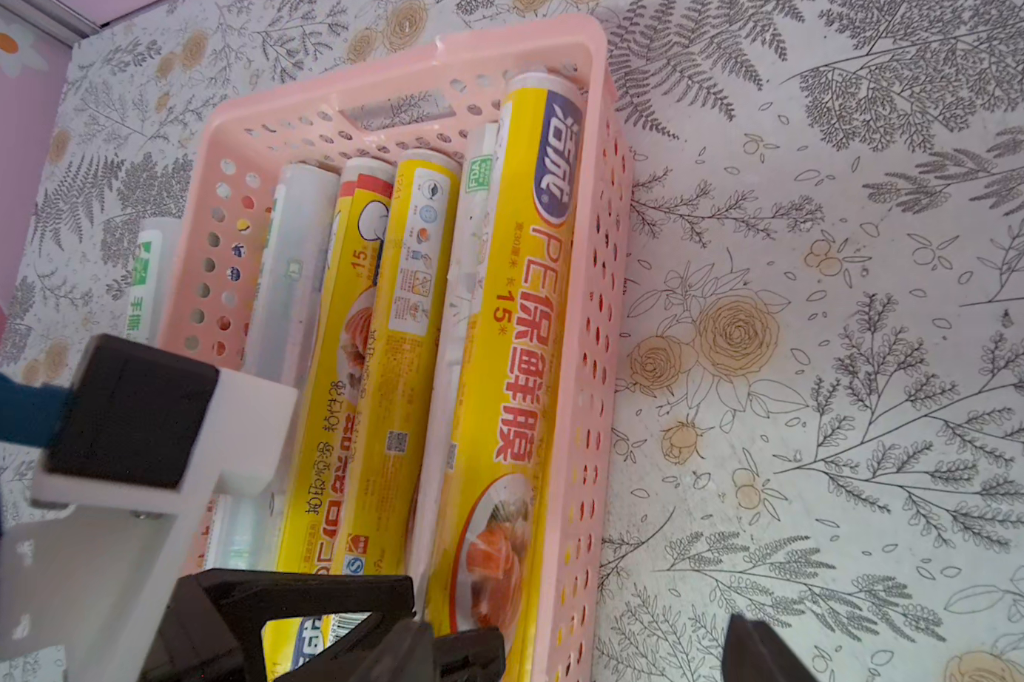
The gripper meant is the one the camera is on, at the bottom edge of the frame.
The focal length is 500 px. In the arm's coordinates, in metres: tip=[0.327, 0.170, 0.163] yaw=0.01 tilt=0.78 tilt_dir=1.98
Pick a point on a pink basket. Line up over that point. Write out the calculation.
Pink basket: at (274, 128)
Where the gripper would land: (692, 568)
Error right in the image ~ -0.223 m
Error up in the image ~ 0.228 m
Image right, in the arm's axes = (cos(yaw), sin(yaw)) = (cos(0.01), sin(0.01)) = (1.000, 0.010)
Image up, in the arm's axes = (-sin(yaw), cos(yaw)) = (-0.010, 1.000)
Move = error right * image right + error up * image up = -0.223 * (1.000, 0.010) + 0.228 * (-0.010, 1.000) = (-0.225, 0.226) m
Goal = tip + move = (0.327, 0.170) + (-0.225, 0.226) = (0.102, 0.396) m
Length of the move = sqrt((-0.225)**2 + 0.226**2) = 0.319 m
Lined up before moving (within 0.02 m)? 0.319 >= 0.02, so no
